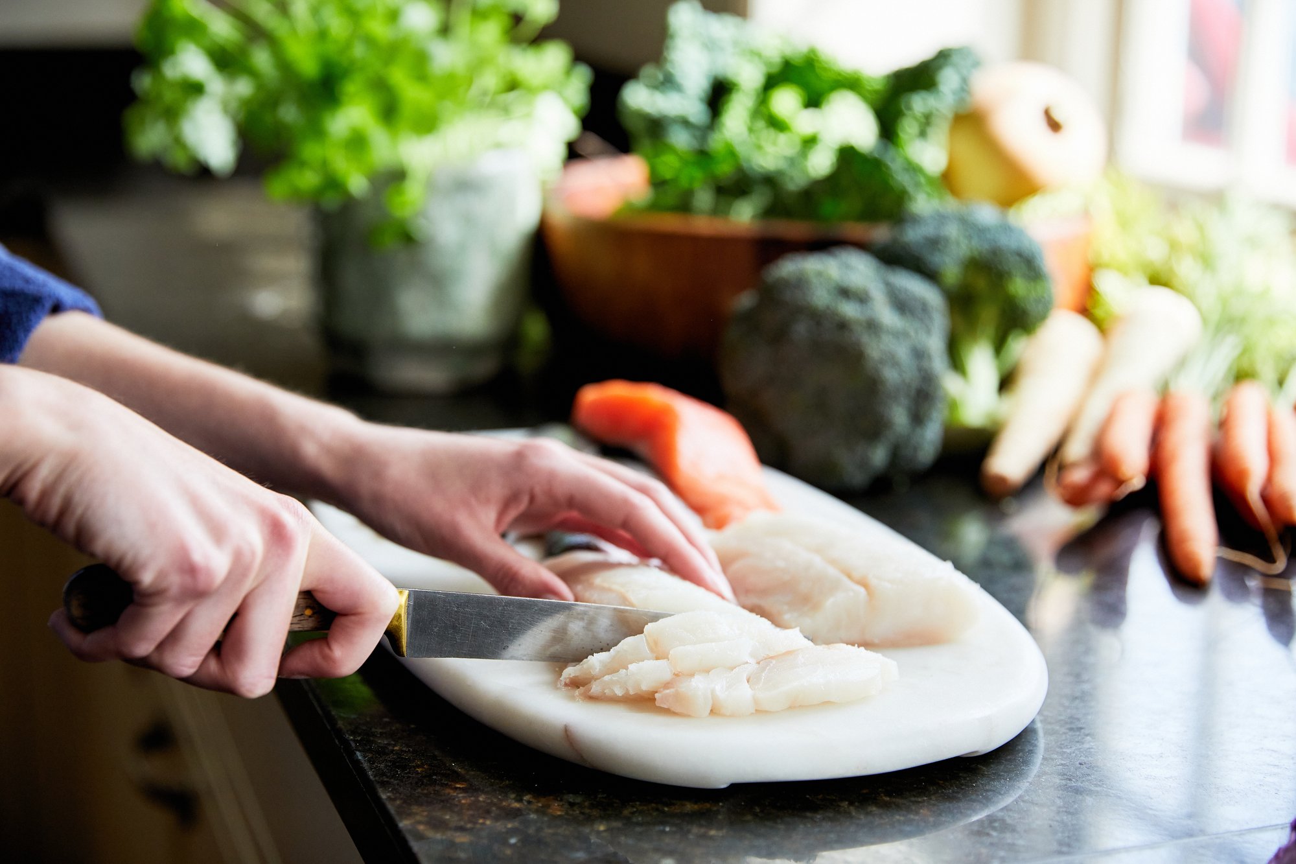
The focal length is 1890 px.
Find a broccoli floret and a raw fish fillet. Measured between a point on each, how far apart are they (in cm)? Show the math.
Broccoli floret: pixel (838, 366), depth ≈ 103.3 cm
Raw fish fillet: pixel (728, 667), depth ≈ 72.5 cm
Gap across the image ≈ 14.6 cm
Depth gap = 103.3 − 72.5 = 30.8 cm
Total distance = √(gap across the image² + depth gap²) = √(14.6² + 30.8²) = 34.1 cm
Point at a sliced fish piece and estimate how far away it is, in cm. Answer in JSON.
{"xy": [860, 562], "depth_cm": 80.2}
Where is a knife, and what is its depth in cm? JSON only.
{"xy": [421, 621], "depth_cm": 71.4}
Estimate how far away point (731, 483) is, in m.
0.950
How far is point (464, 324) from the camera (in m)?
1.210
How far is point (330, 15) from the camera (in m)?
1.167
